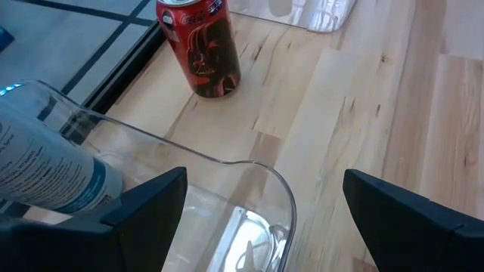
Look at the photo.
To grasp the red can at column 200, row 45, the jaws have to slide left.
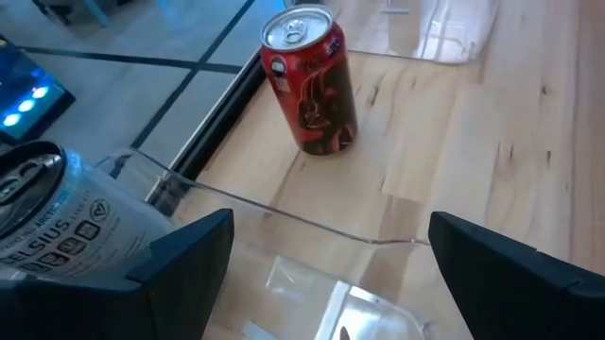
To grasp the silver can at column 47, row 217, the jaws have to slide left.
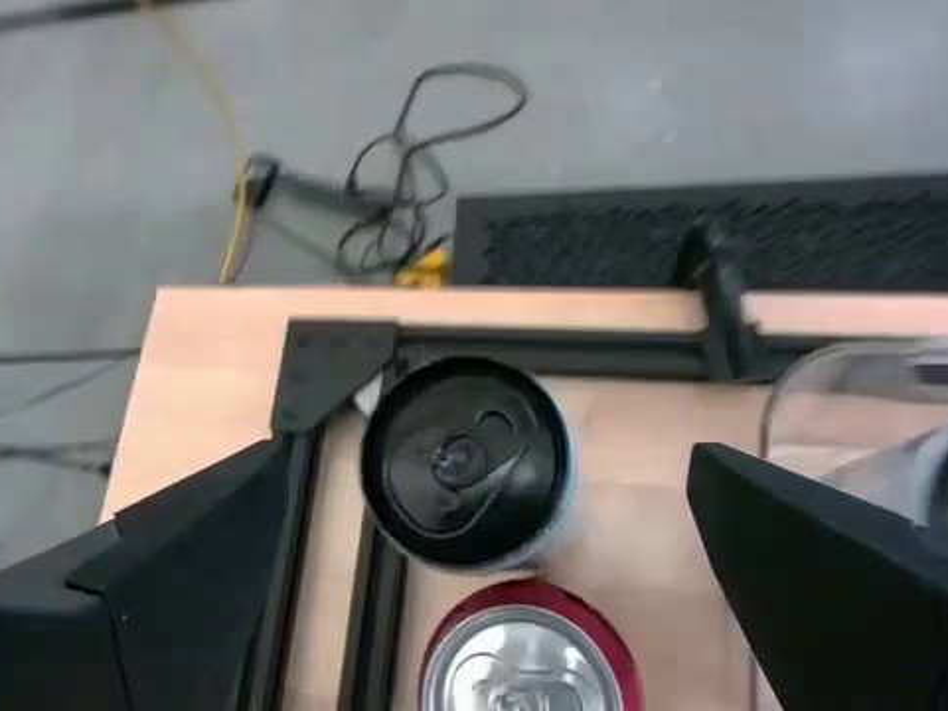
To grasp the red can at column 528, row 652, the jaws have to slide right.
